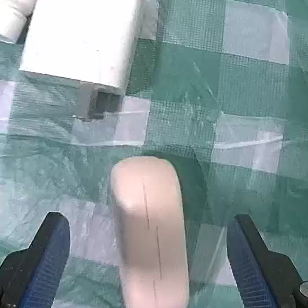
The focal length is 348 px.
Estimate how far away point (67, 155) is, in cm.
16.4
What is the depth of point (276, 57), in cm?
16.3
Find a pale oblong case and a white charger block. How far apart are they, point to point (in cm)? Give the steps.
Pale oblong case: pixel (149, 241), depth ≈ 12.8 cm
White charger block: pixel (84, 30), depth ≈ 14.0 cm
Gap in the image plane ≈ 8.9 cm
Depth gap = 14.0 - 12.8 = 1.2 cm
Distance = √(gap in the image plane² + depth gap²) = √(8.9² + 1.2²) = 9.0 cm
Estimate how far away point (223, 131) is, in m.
0.163
